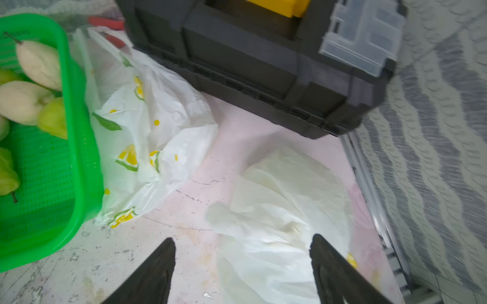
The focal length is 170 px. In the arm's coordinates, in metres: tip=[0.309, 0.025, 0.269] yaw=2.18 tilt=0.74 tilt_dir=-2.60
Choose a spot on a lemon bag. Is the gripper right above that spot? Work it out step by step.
Lemon bag: at (154, 126)
Where the gripper would land: (234, 212)
Error right in the picture ≈ -0.151 m
Error up in the picture ≈ 0.144 m
Picture right, in the arm's axes = (cos(yaw), sin(yaw)) = (cos(2.18), sin(2.18)) = (-0.572, 0.820)
Picture up, in the arm's axes = (-sin(yaw), cos(yaw)) = (-0.820, -0.572)
Move = error right × picture right + error up × picture up = -0.151 × (-0.572, 0.820) + 0.144 × (-0.820, -0.572) = (-0.032, -0.206) m
Goal = tip + move = (0.309, 0.025) + (-0.032, -0.206) = (0.277, -0.181) m
Distance to move = √((-0.032)² + (-0.206)²) = 0.208 m
Lined up (within 0.02 m)? 0.208 ≥ 0.02, so no
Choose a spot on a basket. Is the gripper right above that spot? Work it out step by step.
Basket: at (56, 165)
Where the gripper would land: (234, 212)
Error right in the picture ≈ -0.345 m
Error up in the picture ≈ 0.080 m
Picture right, in the arm's axes = (cos(yaw), sin(yaw)) = (cos(2.18), sin(2.18)) = (-0.572, 0.820)
Picture up, in the arm's axes = (-sin(yaw), cos(yaw)) = (-0.820, -0.572)
Move = error right × picture right + error up × picture up = -0.345 × (-0.572, 0.820) + 0.080 × (-0.820, -0.572) = (0.132, -0.329) m
Goal = tip + move = (0.309, 0.025) + (0.132, -0.329) = (0.441, -0.304) m
Distance to move = √(0.132² + (-0.329)²) = 0.354 m
Lined up (within 0.02 m)? 0.354 ≥ 0.02, so no
